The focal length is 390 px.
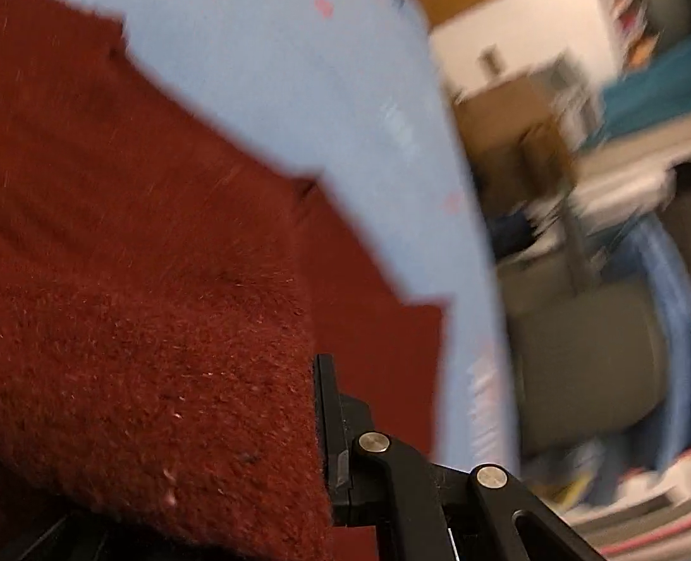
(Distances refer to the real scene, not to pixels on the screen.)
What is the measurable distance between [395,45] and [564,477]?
3.762ft

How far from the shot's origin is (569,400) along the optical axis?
0.816 metres

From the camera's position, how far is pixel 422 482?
0.226ft

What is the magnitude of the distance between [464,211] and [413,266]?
0.403 m

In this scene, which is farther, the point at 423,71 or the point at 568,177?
the point at 568,177

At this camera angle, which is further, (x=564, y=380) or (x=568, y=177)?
(x=568, y=177)

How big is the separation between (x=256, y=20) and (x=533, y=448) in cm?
102.6

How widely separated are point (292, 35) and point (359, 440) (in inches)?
18.03

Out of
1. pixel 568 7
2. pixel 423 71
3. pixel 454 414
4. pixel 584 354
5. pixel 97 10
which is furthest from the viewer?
pixel 568 7

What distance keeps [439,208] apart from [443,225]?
0.032m

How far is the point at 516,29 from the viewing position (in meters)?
1.394

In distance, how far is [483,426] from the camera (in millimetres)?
543

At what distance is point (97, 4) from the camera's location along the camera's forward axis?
178mm

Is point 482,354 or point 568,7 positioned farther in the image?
point 568,7

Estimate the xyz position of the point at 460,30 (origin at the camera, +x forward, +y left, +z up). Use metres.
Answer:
(1.445, -0.558, 1.108)

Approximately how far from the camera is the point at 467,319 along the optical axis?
23.72 inches

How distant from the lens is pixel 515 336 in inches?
40.22

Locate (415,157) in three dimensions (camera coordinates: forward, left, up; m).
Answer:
(0.623, -0.120, 0.203)

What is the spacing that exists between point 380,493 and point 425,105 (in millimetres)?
917

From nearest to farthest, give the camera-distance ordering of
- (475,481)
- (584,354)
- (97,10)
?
(475,481)
(97,10)
(584,354)

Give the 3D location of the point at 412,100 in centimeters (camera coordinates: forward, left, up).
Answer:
(75.5, -15.0, 37.5)

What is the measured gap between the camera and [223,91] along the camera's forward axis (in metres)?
0.268

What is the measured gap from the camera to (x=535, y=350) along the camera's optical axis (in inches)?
37.37
